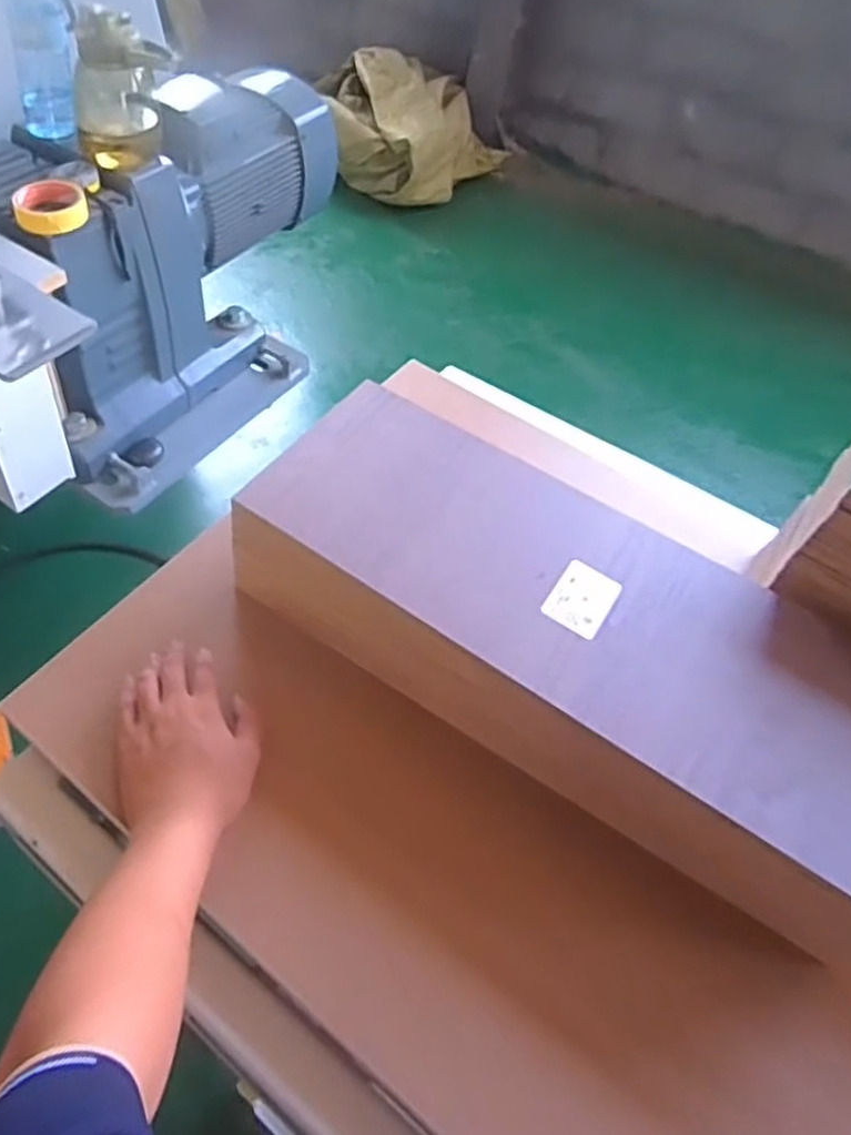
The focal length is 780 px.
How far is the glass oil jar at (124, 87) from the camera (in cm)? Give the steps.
Endpoints: (120, 12), (120, 171)
Real size ≈ 21.4 cm
Size in the image = 171 − 12 = 159 px
Depth = focal length × real size / size in the image = 780 × 21.4 / 159 = 105.0 cm
